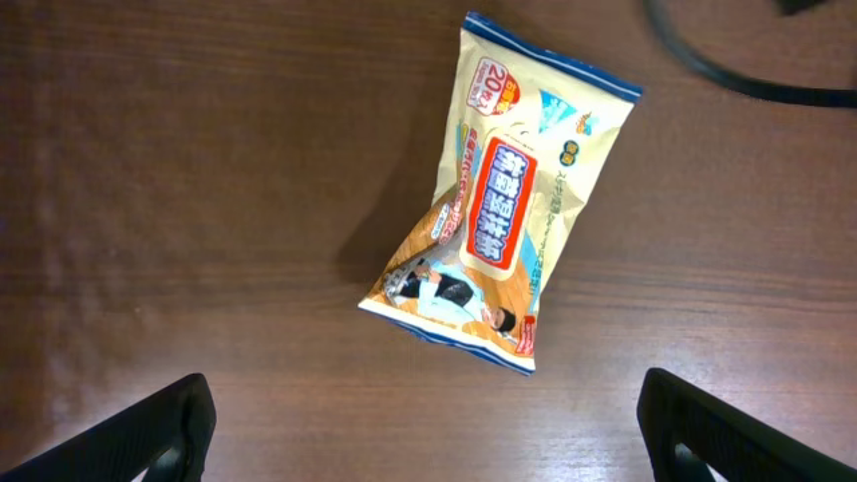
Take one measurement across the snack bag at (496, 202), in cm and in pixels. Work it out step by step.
Actual size ~ 21.8 cm
Endpoints: (442, 341), (554, 53)
Size in the image = sqrt((554 - 442)**2 + (341 - 53)**2) = 309 px
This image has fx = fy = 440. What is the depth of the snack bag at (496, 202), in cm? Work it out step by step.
Distance = focal length * actual size / size in the image = 440 * 21.8 / 309 = 31.0 cm
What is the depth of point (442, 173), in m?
0.313
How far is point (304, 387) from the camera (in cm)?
33.4
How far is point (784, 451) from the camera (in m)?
0.061
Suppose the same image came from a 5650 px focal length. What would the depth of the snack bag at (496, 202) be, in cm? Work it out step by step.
Distance = focal length * actual size / size in the image = 5650 * 21.8 / 309 = 398.6 cm
